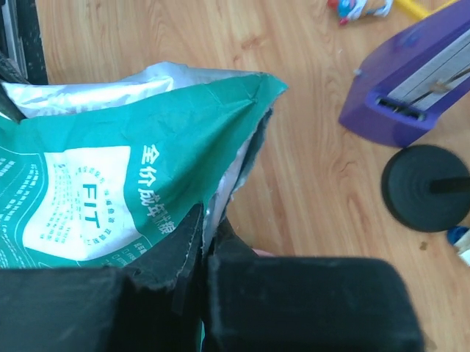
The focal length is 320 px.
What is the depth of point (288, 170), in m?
0.406
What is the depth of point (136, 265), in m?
0.079
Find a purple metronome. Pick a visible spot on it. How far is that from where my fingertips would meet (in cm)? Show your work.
Where the fingertips would meet: pixel (208, 212), depth ≈ 14.9 cm
Purple metronome: pixel (424, 69), depth ≈ 28.5 cm
Ahead = object depth − fingertip depth = 28.5 − 14.9 = 13.6 cm
Right of the fingertips ≈ 19.2 cm
Down from the fingertips ≈ -11.4 cm
Straight-line distance = √(ahead² + right² + down²) = √(13.6² + 19.2² + (-11.4)²) = 26.1 cm
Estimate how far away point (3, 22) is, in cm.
43.9
